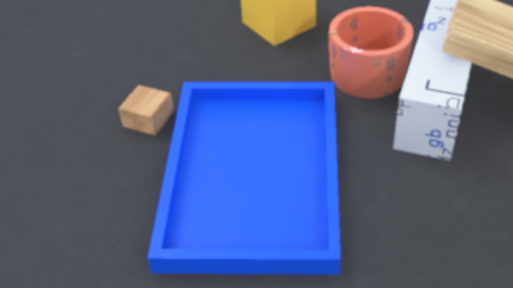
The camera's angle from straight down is 46 degrees.
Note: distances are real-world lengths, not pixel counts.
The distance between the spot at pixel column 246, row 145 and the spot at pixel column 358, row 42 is 11cm.
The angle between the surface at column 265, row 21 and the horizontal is 90 degrees.
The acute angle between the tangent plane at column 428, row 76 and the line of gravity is 90 degrees.
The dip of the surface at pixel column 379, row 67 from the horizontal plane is 88 degrees.
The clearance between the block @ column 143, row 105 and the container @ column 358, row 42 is 10cm.
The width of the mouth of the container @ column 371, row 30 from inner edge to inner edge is 4cm.
